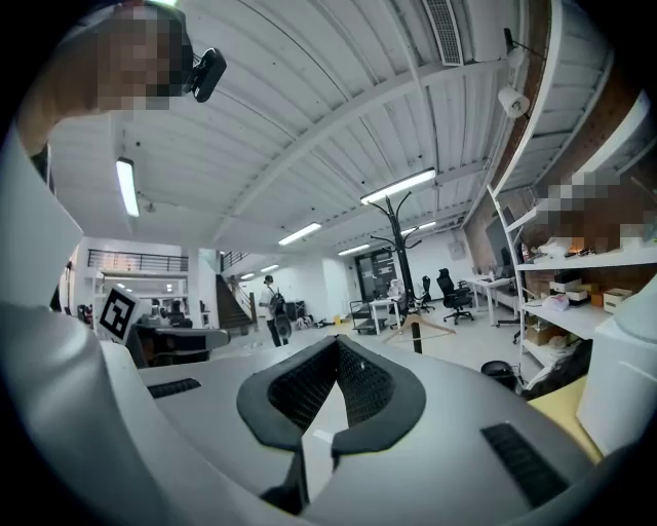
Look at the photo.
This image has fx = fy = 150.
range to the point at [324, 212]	338 centimeters
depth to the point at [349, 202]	316 centimeters
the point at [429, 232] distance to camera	501 centimeters
